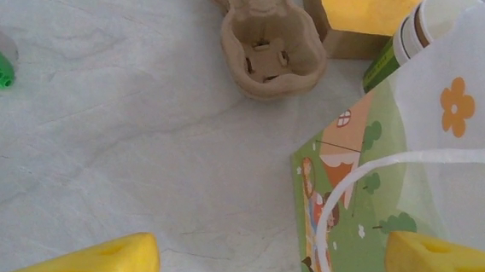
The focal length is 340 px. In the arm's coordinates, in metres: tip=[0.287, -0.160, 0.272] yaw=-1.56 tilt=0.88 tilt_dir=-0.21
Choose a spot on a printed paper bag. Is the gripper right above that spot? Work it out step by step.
Printed paper bag: at (401, 174)
Going straight down, the gripper lands at: (201, 260)
Gap right in the picture ~ 0.093 m
Gap up in the picture ~ 0.042 m
Picture right, in the arm's axes = (cos(yaw), sin(yaw)) = (cos(-1.56), sin(-1.56)) = (0.011, -1.000)
Picture up, in the arm's axes = (-sin(yaw), cos(yaw)) = (1.000, 0.011)
Move = gap right * picture right + gap up * picture up = 0.093 * (0.011, -1.000) + 0.042 * (1.000, 0.011) = (0.043, -0.093) m
Goal = tip + move = (0.287, -0.160) + (0.043, -0.093) = (0.330, -0.253) m
Length of the move = sqrt(0.043**2 + (-0.093)**2) = 0.102 m
Lined up (within 0.02 m)? 0.102 >= 0.02, so no
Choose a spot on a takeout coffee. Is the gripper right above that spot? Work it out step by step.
Takeout coffee: at (431, 17)
Going straight down, the gripper lands at: (201, 260)
Gap right in the picture ~ 0.179 m
Gap up in the picture ~ 0.200 m
Picture right, in the arm's axes = (cos(yaw), sin(yaw)) = (cos(-1.56), sin(-1.56)) = (0.011, -1.000)
Picture up, in the arm's axes = (-sin(yaw), cos(yaw)) = (1.000, 0.011)
Move = gap right * picture right + gap up * picture up = 0.179 * (0.011, -1.000) + 0.200 * (1.000, 0.011) = (0.202, -0.177) m
Goal = tip + move = (0.287, -0.160) + (0.202, -0.177) = (0.489, -0.337) m
Length of the move = sqrt(0.202**2 + (-0.177)**2) = 0.269 m
Lined up (within 0.02 m)? 0.269 >= 0.02, so no
